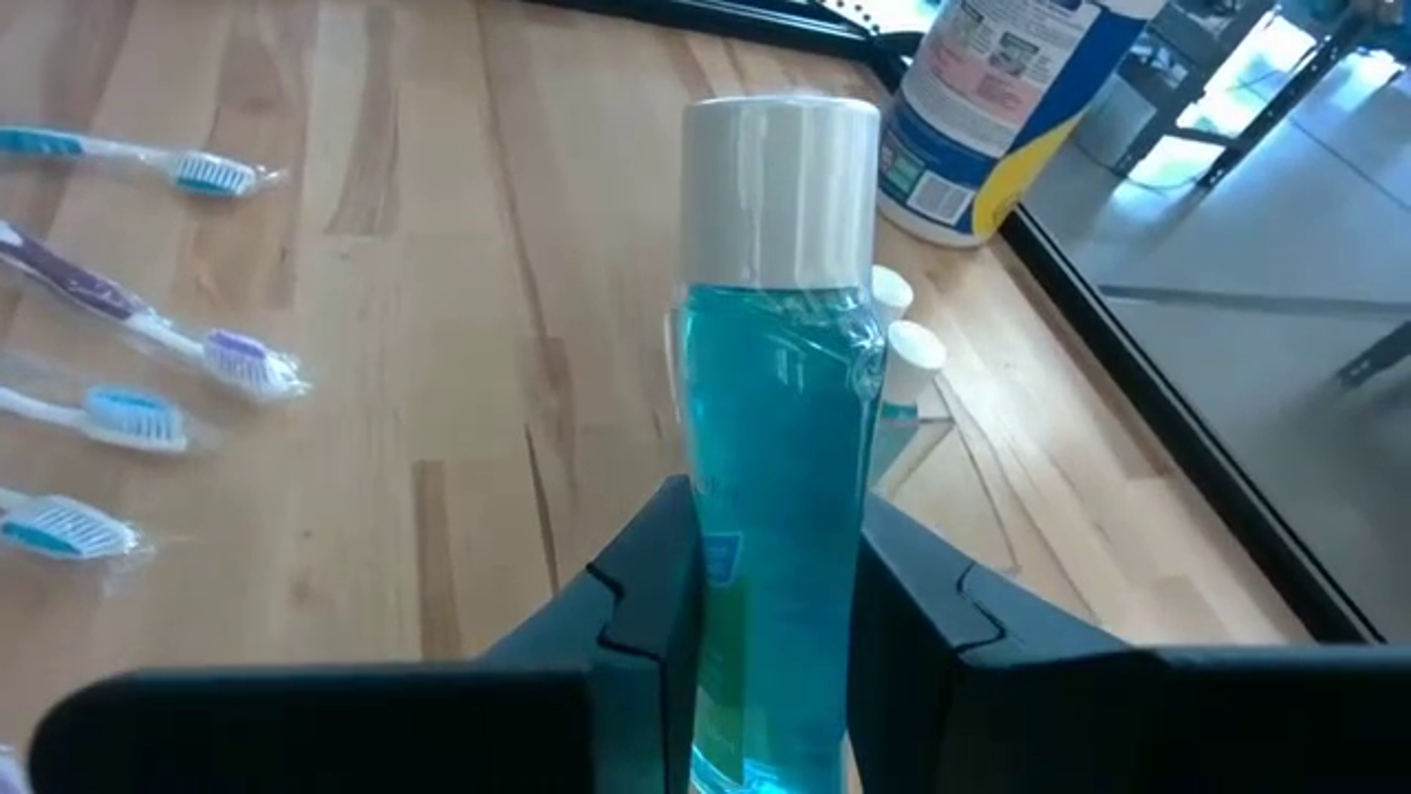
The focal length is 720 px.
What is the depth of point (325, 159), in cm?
35.3
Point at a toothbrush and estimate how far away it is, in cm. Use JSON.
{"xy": [232, 356], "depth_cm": 25.3}
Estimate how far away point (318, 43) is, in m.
0.416
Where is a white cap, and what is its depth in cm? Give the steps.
Location: (777, 151)
Opposite edges: (681, 187), (875, 195)
Size in the image = sqrt((875 - 681)^2 + (195 - 187)^2) = 194 px
Real size: about 2.2 cm
Depth = focal length * real size / size in the image = 720 * 2.2 / 194 = 8.2 cm
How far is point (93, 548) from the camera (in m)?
0.204
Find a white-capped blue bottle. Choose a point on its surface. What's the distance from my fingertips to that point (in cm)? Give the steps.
Where the fingertips would meet: pixel (772, 512), depth: about 10.9 cm
White-capped blue bottle: pixel (781, 351), depth: about 7.8 cm
Ahead = object depth - fingertip depth = 7.8 - 10.9 = -3.1 cm
Right of the fingertips: about -0.2 cm
Down from the fingertips: about -2.3 cm
Straight-line distance = sqrt(ahead^2 + right^2 + down^2) = sqrt((-3.1)^2 + (-0.2)^2 + (-2.3)^2) = 3.9 cm
